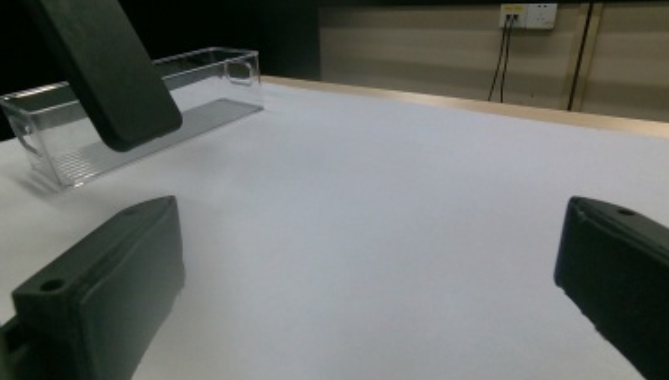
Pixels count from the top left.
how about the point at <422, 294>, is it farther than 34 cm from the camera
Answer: no
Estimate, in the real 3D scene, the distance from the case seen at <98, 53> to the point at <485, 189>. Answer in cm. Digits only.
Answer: 28.2
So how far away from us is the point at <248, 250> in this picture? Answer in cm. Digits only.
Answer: 25.8
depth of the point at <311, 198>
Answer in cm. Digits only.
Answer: 30.9
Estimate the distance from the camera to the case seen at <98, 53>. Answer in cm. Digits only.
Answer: 23.8
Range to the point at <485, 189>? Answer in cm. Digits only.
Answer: 30.1
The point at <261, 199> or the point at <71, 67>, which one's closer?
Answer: point at <71, 67>
